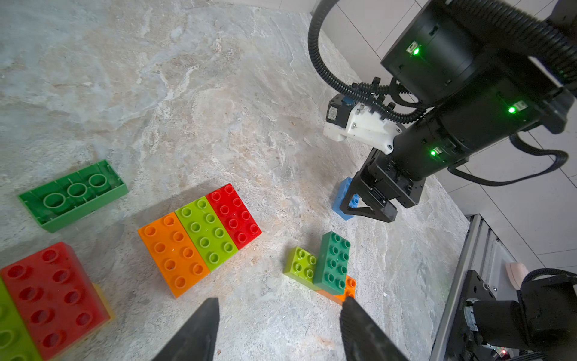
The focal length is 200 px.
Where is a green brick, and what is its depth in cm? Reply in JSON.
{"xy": [207, 232], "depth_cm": 19.2}
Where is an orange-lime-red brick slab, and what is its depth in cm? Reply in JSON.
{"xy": [171, 247], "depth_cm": 17.5}
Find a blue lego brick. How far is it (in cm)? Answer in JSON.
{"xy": [339, 197], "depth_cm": 32.3}
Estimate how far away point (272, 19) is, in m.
0.489
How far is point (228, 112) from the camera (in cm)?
31.3
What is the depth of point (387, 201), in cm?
26.2
